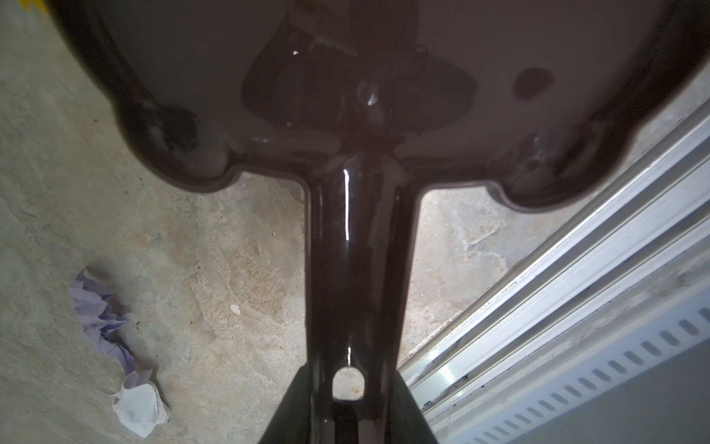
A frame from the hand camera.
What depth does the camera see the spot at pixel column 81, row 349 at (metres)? That's 0.211 m.
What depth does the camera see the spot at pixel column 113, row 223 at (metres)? That's 0.154 m.
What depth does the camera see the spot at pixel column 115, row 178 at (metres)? That's 0.141 m.
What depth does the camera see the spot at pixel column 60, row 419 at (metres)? That's 0.266 m.
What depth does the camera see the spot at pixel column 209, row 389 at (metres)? That's 0.223 m.
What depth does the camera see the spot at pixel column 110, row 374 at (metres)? That's 0.224 m.
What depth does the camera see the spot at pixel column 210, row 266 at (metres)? The depth is 0.163 m.
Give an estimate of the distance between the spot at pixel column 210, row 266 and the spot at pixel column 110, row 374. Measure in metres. The distance is about 0.169 m.
